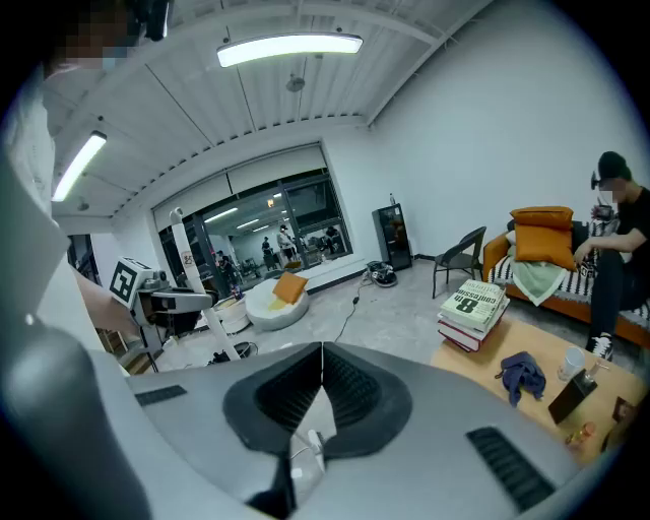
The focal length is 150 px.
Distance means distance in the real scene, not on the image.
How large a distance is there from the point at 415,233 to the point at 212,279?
3.70 meters

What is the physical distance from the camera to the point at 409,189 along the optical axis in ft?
7.14

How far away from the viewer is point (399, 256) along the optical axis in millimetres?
2344

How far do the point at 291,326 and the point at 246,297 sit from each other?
29.80 inches

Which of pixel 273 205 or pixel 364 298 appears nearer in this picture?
pixel 364 298

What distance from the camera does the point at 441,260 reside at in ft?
3.88

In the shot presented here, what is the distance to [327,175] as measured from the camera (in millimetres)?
2510

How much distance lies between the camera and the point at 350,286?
2.39 metres

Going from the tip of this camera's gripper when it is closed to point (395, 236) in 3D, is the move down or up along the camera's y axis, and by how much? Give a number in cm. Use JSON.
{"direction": "up", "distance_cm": 51.5}

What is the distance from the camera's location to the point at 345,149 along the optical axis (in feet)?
7.46

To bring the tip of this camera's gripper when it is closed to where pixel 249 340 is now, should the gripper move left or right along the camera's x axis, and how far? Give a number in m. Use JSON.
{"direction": "left", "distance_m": 0.923}

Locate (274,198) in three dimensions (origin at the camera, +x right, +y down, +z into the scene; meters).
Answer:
(-0.911, -1.213, 2.588)

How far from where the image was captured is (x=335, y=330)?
4.858 feet

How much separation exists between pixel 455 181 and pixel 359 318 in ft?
6.70

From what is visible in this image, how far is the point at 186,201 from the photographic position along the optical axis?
2043 mm

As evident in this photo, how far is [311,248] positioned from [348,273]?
2.668 feet

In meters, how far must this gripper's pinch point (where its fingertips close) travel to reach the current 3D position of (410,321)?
1.44

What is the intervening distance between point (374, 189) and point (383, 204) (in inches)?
12.45

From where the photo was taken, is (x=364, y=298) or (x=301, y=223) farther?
(x=301, y=223)

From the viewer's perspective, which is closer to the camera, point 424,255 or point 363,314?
point 363,314

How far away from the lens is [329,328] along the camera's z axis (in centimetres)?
154.7

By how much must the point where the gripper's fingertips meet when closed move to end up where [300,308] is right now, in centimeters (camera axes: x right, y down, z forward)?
(-30.9, 49.5, 180.0)

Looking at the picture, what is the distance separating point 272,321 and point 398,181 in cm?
290.0

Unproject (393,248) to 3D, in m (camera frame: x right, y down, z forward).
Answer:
(1.100, -0.273, 2.336)

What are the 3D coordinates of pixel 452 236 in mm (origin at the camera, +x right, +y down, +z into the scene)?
(1769, -406, 1758)
